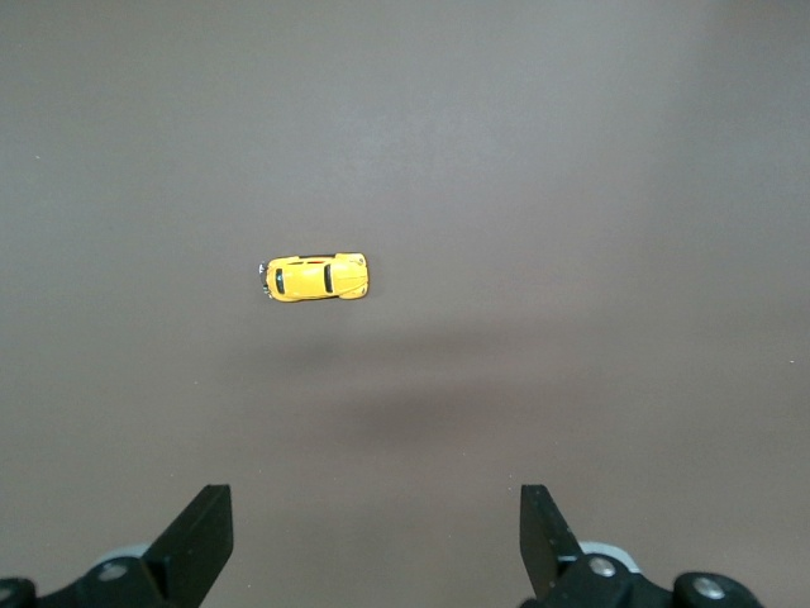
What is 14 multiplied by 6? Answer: 84
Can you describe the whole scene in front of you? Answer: A small yellow toy car lies on a plain, smooth grey-brown surface, seen from above. The two black fingers of my gripper reach in from the bottom corners. Apart from a few tiny pale specks and some soft dark shading, the surface is bare.
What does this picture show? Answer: It shows a yellow toy car on a plain grey-brown surface, with my black gripper fingers at the bottom edge.
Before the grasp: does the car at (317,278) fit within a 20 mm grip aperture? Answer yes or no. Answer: no
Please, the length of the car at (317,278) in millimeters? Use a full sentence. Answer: The physical length of the car at (317,278) comes to roughly 108 mm.
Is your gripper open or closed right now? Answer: It's open.
